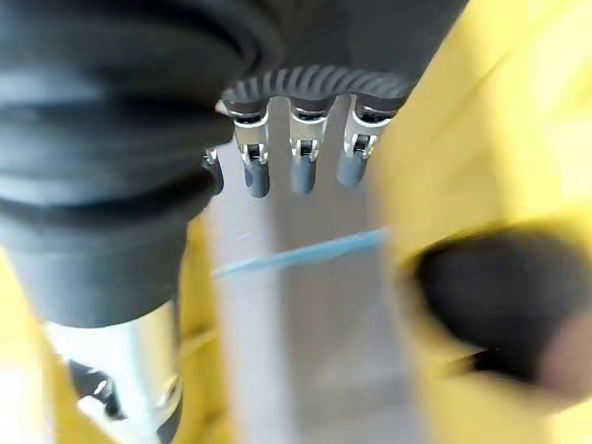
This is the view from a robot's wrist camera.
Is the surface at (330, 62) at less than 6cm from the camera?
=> No.
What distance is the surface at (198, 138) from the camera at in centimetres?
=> 5.8cm.
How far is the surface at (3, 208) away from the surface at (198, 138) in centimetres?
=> 3.4cm.
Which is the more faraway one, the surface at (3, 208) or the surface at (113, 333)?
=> The surface at (113, 333).
